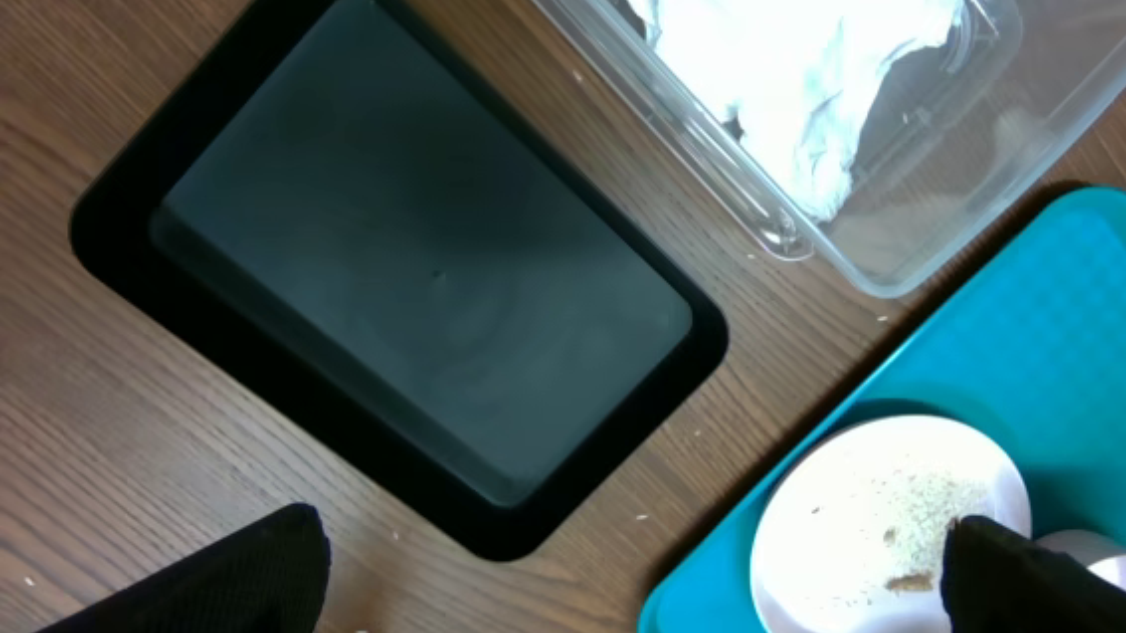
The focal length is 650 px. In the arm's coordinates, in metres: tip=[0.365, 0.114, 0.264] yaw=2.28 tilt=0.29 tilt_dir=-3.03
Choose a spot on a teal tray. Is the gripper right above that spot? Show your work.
Teal tray: pixel (1081, 357)
Spot straight below the gripper: (559, 268)
Error right in the picture ≈ 0.334 m
Error up in the picture ≈ -0.062 m
Picture right, in the arm's axes = (cos(yaw), sin(yaw)) = (cos(2.28), sin(2.28)) = (-0.651, 0.759)
Picture up, in the arm's axes = (-sin(yaw), cos(yaw)) = (-0.759, -0.651)
Move = error right × picture right + error up × picture up = 0.334 × (-0.651, 0.759) + (-0.062) × (-0.759, -0.651) = (-0.170, 0.294) m
New position = tip + move = (0.365, 0.114) + (-0.170, 0.294) = (0.195, 0.408) m
Distance to move = √((-0.170)² + 0.294²) = 0.340 m
Lined up (within 0.02 m)? 0.340 ≥ 0.02, so no
